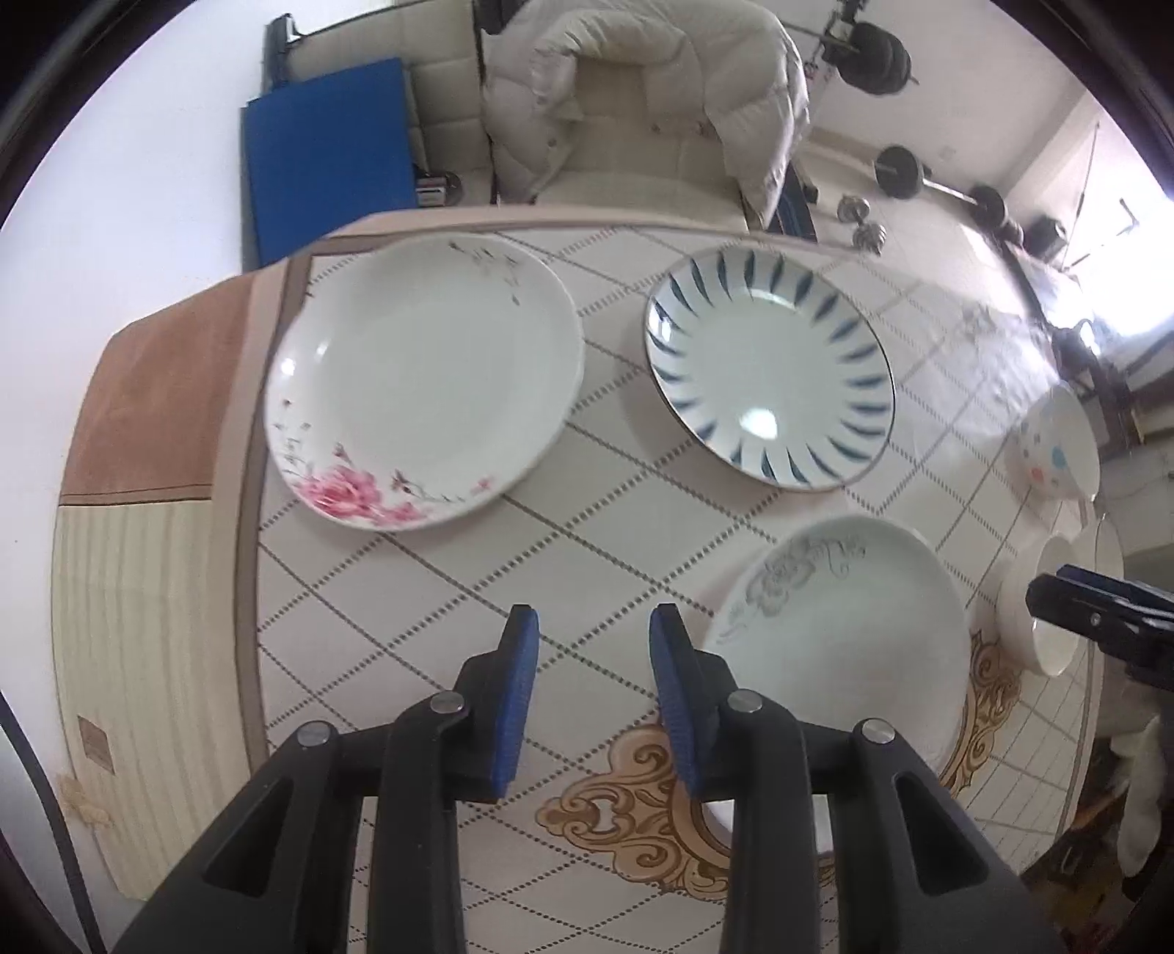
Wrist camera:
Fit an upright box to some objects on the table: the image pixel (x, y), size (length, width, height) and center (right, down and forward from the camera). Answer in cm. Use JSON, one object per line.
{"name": "white floral plate", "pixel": [417, 380], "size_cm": [22.4, 22.0, 1.9], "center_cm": [-12.0, -7.8, 28.2]}

